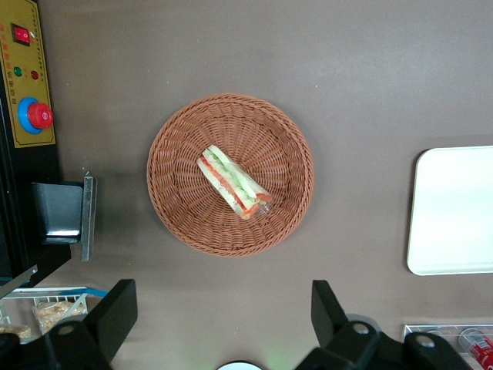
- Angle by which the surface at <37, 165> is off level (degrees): 86
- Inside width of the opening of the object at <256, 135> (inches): 10.7
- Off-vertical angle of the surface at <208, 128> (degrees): 90
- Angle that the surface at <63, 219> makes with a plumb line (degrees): 66
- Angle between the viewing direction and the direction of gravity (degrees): 14
